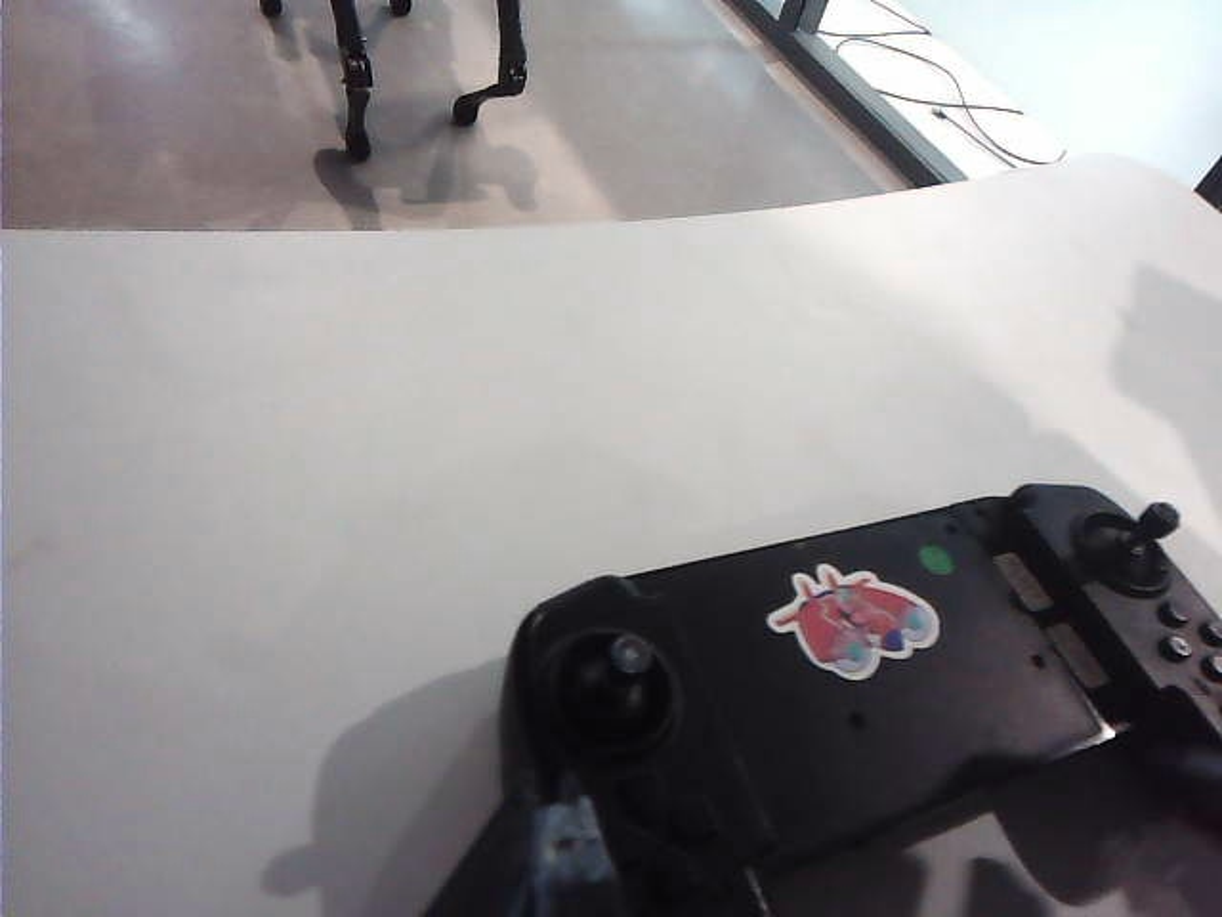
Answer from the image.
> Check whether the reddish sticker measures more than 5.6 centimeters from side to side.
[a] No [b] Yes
a
